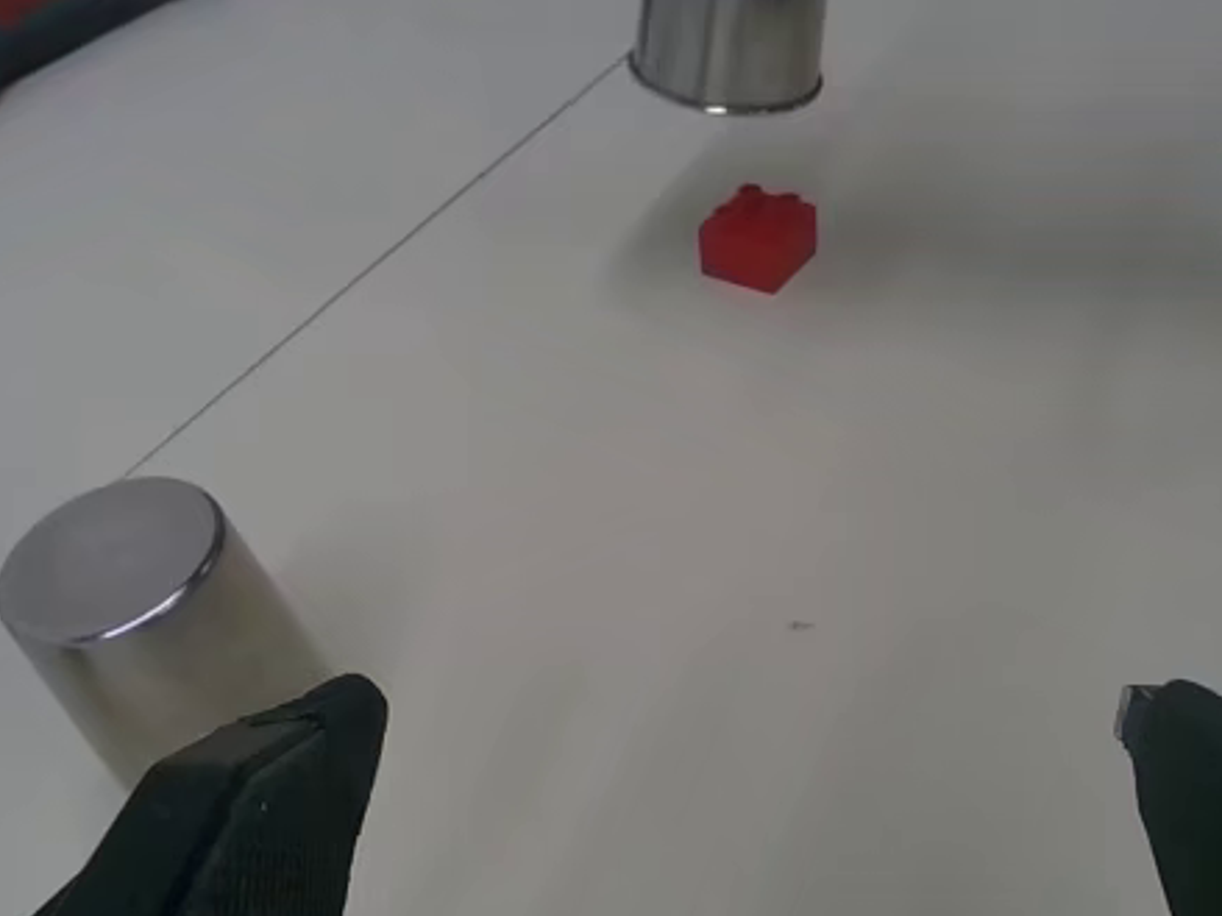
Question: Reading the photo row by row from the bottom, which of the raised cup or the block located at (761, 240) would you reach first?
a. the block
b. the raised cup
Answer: a.

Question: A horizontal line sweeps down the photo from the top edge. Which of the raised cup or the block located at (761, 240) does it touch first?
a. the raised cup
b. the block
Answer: a.

